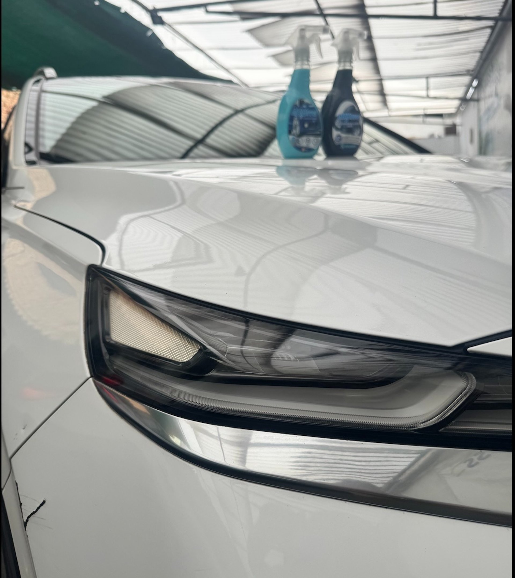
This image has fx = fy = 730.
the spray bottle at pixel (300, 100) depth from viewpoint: 1.544 m
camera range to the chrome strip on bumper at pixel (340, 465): 0.714 m
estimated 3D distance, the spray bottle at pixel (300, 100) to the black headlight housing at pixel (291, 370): 0.923 m
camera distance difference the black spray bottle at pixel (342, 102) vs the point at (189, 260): 0.814 m
